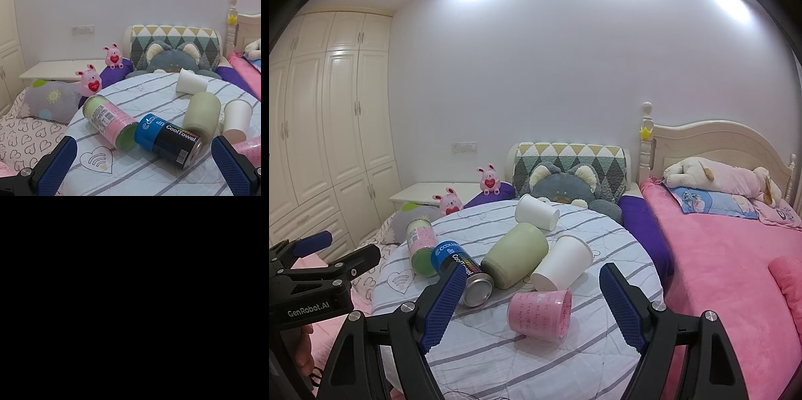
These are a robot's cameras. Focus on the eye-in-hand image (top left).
[request] Determine whether the pink-green can seen at x=109, y=121 is narrower than 3.2 centimeters.
[reply] no
[request] Which is farther from the spot the photo was taken from, the pink cup seen at x=252, y=150 or the pink-green can seen at x=109, y=121?
[reply] pink-green can
[request] How far back from the lens is the blue-black CoolTowel can seen at x=167, y=141, in centimeters? Just the number.
[reply] 25.6
